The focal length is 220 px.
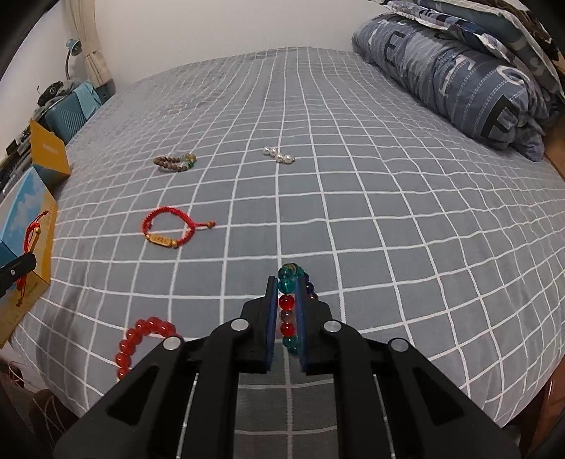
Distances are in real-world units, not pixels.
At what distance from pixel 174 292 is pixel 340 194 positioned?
196 mm

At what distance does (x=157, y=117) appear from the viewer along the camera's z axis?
19.60 inches

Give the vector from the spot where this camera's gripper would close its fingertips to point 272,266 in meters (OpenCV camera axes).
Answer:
(-0.014, -0.005, 0.056)

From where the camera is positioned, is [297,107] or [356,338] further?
[297,107]

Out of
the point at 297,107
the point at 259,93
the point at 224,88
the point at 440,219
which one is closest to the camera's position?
the point at 440,219

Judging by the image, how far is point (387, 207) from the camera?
8.70 inches

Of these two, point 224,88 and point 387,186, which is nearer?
point 387,186

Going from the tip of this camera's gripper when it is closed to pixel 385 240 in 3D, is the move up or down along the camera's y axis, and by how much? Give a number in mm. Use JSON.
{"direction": "up", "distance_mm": 27}

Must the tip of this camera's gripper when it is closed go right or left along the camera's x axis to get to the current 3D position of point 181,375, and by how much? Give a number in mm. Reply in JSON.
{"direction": "left", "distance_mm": 34}

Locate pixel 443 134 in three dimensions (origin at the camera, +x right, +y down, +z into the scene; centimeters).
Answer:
(33.3, -20.6, 34.6)

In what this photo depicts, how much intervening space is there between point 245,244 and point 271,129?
244 mm

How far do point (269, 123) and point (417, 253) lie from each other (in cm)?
33.1

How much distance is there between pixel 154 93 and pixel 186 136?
2.093 ft

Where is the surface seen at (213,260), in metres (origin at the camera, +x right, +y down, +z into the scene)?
(-0.068, 0.028, 0.188)

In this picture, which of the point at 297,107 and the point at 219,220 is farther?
the point at 297,107

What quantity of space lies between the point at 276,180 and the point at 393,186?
14.3 centimetres

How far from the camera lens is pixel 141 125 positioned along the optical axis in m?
0.478

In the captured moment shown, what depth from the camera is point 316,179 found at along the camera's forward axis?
0.821ft

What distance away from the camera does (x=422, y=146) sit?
302 millimetres

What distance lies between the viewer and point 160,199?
0.241 metres

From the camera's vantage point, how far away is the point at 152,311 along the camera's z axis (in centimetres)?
15.6

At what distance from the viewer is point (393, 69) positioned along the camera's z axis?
55.3 cm

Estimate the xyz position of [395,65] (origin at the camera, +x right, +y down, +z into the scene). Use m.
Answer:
(0.372, -0.575, 0.525)

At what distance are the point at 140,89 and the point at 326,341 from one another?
126.4cm

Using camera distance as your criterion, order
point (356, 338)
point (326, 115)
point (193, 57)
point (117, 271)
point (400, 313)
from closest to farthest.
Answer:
1. point (356, 338)
2. point (400, 313)
3. point (117, 271)
4. point (326, 115)
5. point (193, 57)

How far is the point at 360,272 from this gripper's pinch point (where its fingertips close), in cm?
7.8

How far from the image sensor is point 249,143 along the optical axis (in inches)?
12.60
